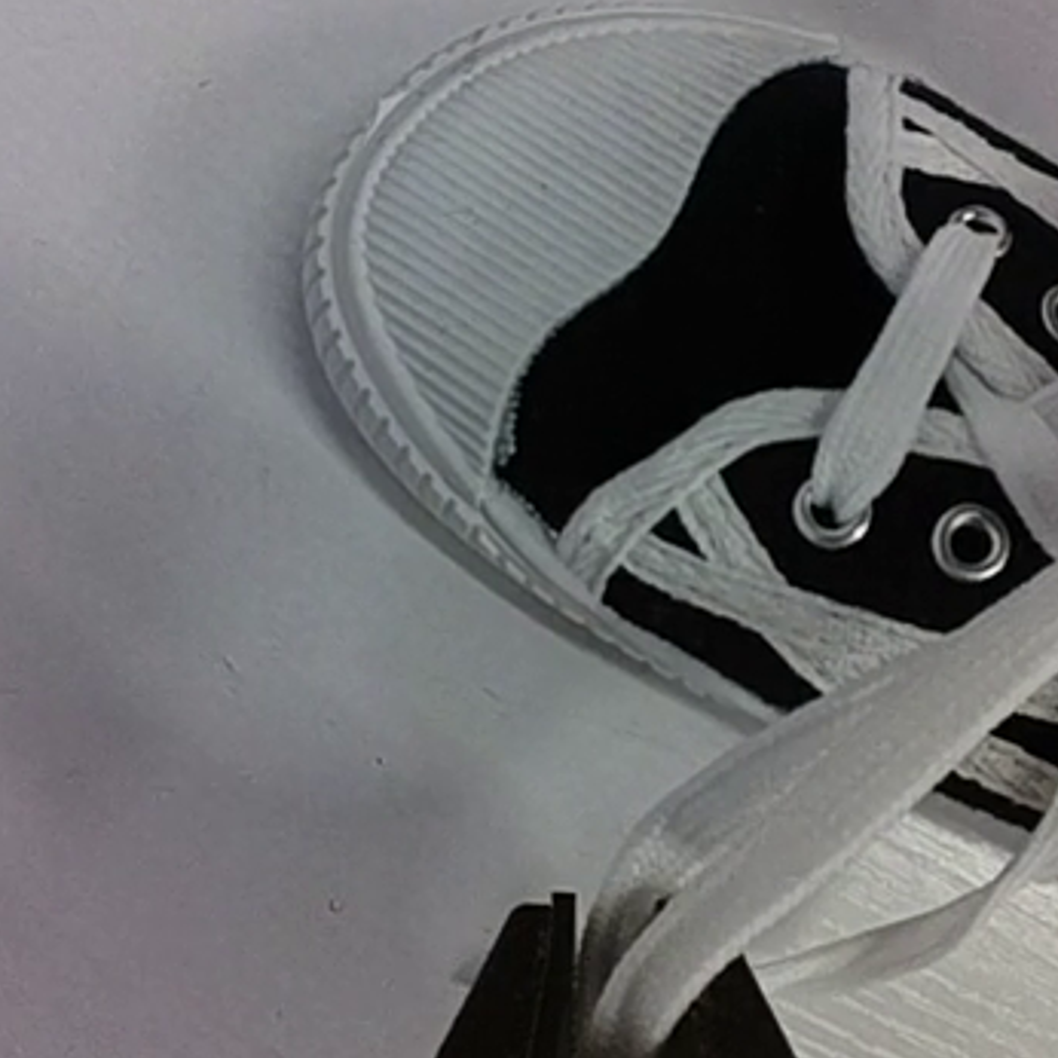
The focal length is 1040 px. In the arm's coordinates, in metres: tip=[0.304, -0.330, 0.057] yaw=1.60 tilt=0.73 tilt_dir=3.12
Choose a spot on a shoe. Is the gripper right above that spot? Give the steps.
Shoe: at (885, 429)
Going straight down, the gripper lands at: (628, 935)
Error right in the picture ≈ 0.030 m
Error up in the picture ≈ 0.053 m
Picture right, in the arm's axes = (cos(yaw), sin(yaw)) = (cos(1.60), sin(1.60)) = (-0.029, 1.000)
Picture up, in the arm's axes = (-sin(yaw), cos(yaw)) = (-1.000, -0.029)
Move = error right × picture right + error up × picture up = 0.030 × (-0.029, 1.000) + 0.053 × (-1.000, -0.029) = (-0.054, 0.028) m
Target = tip + move = (0.304, -0.330) + (-0.054, 0.028) = (0.250, -0.302) m
Length of the move = √((-0.054)² + 0.028²) = 0.061 m
Lined up (within 0.02 m)? 0.061 ≥ 0.02, so no
